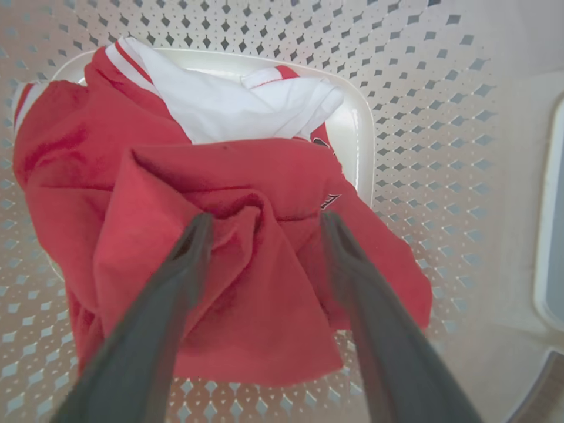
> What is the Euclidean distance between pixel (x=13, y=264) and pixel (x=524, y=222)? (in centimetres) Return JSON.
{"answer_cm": 27.9}
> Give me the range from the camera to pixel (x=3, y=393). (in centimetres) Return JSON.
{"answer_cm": 12.1}
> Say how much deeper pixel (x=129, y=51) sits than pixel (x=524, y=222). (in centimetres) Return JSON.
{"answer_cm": 5.2}
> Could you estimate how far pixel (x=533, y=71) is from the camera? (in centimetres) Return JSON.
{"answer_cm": 12.6}
